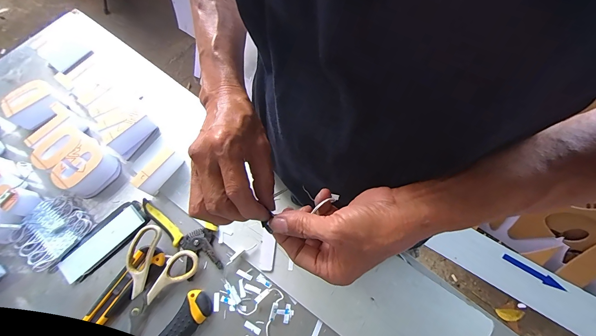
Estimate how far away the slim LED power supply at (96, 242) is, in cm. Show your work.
Endpoints: (63, 275), (141, 209)
Physical span ≈ 16.5 cm
Span in pixels = √((141 − 63)² + (275 − 209)²) = 102 px
Focal length ≈ 280 px
Depth = focal length × physical span / span in pixels = 280 × 16.5 / 102 = 45.3 cm
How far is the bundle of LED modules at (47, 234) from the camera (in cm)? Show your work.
Endpoints: (19, 256), (75, 201)
Physical span ≈ 12.8 cm
Span in pixels = √((75 − 19)² + (256 − 201)²) = 78 px
Depth = focal length × physical span / span in pixels = 280 × 12.8 / 78 = 45.9 cm
